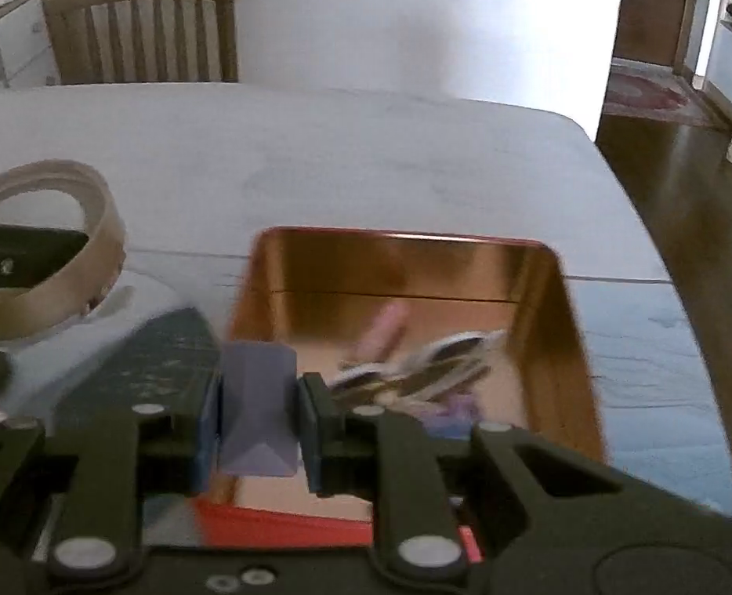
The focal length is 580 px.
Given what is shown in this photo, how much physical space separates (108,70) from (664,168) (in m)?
1.919

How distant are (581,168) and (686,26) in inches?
107.93

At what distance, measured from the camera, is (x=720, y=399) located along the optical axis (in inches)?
49.34

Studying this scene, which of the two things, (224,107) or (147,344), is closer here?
(147,344)

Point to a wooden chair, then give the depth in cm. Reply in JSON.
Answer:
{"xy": [147, 28], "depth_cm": 112.2}

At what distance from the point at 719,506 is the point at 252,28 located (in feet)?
4.034

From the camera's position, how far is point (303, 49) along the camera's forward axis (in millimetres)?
1207

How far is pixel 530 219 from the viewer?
0.461m

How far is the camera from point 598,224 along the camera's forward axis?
1.508ft

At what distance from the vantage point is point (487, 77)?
4.077ft

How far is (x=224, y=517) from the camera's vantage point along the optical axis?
21.6 cm

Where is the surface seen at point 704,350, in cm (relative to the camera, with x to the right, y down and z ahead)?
(90.9, 15.3, 136.5)

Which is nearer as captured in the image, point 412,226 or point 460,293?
point 460,293

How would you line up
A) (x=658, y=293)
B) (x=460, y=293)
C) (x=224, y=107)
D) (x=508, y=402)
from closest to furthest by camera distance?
(x=508, y=402)
(x=460, y=293)
(x=658, y=293)
(x=224, y=107)

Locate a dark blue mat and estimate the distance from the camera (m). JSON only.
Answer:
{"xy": [147, 365], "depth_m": 0.339}

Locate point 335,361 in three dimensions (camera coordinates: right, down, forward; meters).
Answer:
(-0.018, 0.039, 0.352)

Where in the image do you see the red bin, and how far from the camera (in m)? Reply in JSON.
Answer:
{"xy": [578, 342], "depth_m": 0.288}

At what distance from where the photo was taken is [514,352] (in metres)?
0.367

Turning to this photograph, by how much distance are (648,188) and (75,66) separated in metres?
1.829

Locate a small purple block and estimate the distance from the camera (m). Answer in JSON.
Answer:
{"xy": [259, 408], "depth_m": 0.122}

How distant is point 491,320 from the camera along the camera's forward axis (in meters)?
0.379
